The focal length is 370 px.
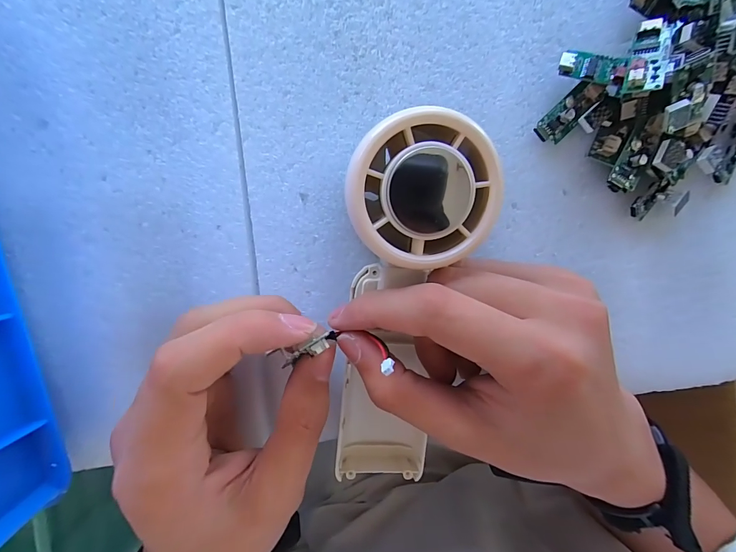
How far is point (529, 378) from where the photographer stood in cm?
11.7

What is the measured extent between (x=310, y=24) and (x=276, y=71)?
2.7cm

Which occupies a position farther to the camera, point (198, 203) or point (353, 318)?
point (198, 203)

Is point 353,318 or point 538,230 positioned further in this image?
point 538,230

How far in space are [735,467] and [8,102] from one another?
1.920 ft

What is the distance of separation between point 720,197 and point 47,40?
33.8 cm

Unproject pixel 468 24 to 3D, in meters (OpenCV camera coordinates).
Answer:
(0.048, -0.121, 0.177)

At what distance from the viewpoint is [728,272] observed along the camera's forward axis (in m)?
0.198

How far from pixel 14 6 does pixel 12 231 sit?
99 millimetres

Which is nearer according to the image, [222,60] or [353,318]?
[353,318]

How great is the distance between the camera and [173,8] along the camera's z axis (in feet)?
0.547

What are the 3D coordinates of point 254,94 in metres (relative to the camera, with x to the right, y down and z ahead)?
(-0.053, -0.084, 0.172)

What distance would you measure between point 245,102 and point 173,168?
45 millimetres

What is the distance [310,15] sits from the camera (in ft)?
0.562

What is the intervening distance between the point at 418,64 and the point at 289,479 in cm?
19.0

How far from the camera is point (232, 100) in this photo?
171 millimetres

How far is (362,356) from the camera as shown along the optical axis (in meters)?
0.146

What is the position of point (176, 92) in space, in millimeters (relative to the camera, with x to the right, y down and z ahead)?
(-87, -84, 169)

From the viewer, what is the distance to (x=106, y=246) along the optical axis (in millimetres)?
173

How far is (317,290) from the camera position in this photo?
7.08 inches

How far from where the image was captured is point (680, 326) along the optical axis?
200mm
